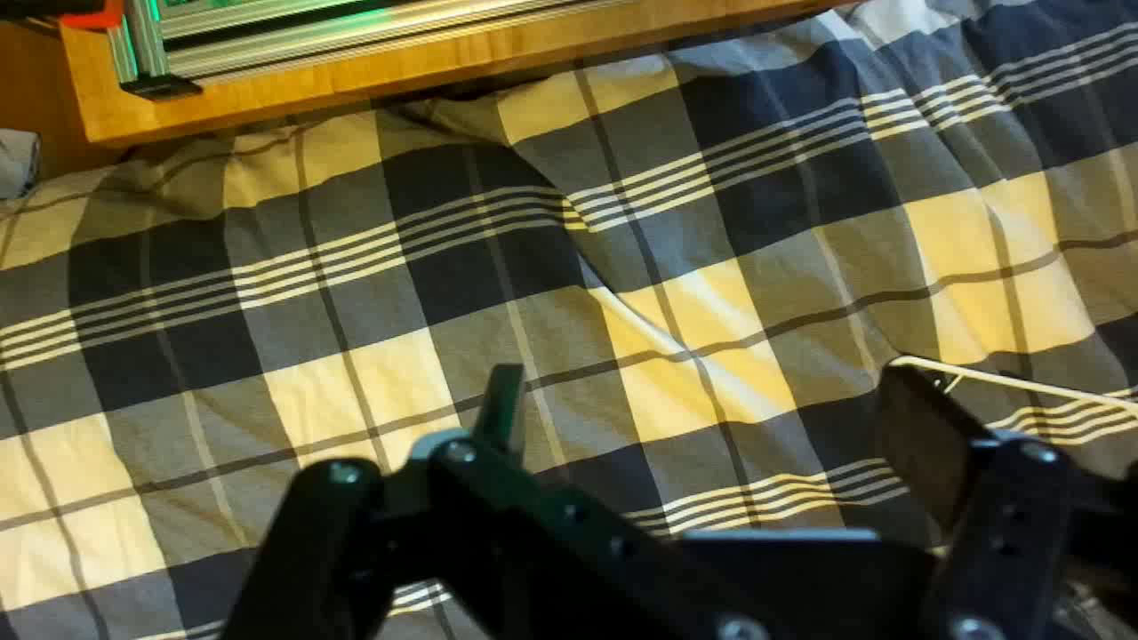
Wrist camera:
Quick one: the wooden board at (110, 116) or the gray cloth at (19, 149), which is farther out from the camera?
the gray cloth
